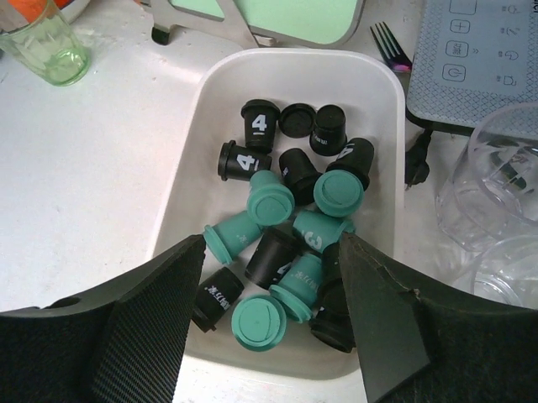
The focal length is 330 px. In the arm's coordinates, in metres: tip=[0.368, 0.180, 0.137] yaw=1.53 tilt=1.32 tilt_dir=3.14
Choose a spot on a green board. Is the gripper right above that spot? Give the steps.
Green board: pixel (314, 21)
Going straight down, the gripper lands at: (281, 283)
Offset right in the picture ≈ 0.036 m
Offset up in the picture ≈ 0.209 m
Picture right, in the arm's axes = (cos(yaw), sin(yaw)) = (cos(1.53), sin(1.53)) = (0.041, 0.999)
Picture up, in the arm's axes = (-sin(yaw), cos(yaw)) = (-0.999, 0.041)
Move = offset right × picture right + offset up × picture up = 0.036 × (0.041, 0.999) + 0.209 × (-0.999, 0.041) = (-0.207, 0.045) m
Target = tip + move = (0.368, 0.180) + (-0.207, 0.045) = (0.161, 0.225) m
Distance to move = √((-0.207)² + 0.045²) = 0.212 m
Lined up (within 0.02 m)? 0.212 ≥ 0.02, so no
